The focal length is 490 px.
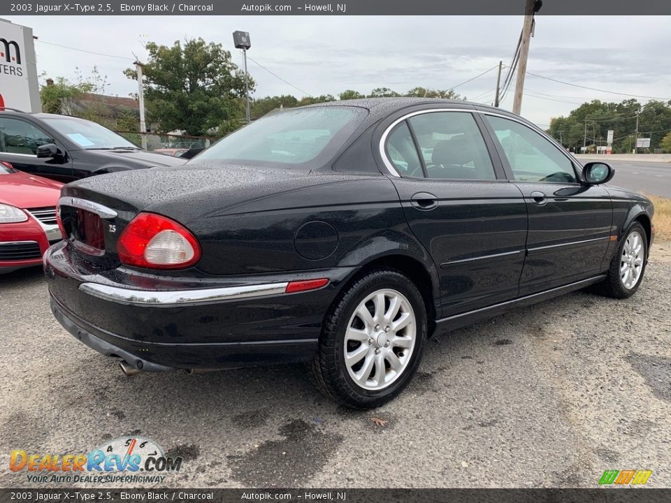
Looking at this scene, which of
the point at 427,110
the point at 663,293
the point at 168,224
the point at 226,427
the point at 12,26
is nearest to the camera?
the point at 168,224

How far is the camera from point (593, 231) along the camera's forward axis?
3.78 meters

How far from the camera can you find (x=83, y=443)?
219 cm

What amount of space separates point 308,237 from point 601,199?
111 inches

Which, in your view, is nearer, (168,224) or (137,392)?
(168,224)

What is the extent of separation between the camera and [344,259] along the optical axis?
7.38 ft

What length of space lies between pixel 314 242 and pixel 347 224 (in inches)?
7.7

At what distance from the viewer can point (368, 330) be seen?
95.2 inches

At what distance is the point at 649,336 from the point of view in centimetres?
355

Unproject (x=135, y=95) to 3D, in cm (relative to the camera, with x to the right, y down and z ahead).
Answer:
(-1720, -1347, 4244)

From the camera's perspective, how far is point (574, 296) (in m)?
4.51

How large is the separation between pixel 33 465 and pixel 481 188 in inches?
104

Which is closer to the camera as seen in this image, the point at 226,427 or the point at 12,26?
the point at 226,427

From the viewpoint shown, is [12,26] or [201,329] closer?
[201,329]

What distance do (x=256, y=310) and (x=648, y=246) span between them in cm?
416

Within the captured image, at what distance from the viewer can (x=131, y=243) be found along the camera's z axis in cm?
204

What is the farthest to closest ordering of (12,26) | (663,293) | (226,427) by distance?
(12,26), (663,293), (226,427)

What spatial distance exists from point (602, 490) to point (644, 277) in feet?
13.1

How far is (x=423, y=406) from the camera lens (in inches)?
100

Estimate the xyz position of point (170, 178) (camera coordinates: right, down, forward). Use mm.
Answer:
(-775, -343, 2309)

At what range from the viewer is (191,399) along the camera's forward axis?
2.57m

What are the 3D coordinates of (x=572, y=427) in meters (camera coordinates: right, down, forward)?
(1.15, 0.85, 2.38)

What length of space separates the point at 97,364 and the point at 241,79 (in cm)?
3532
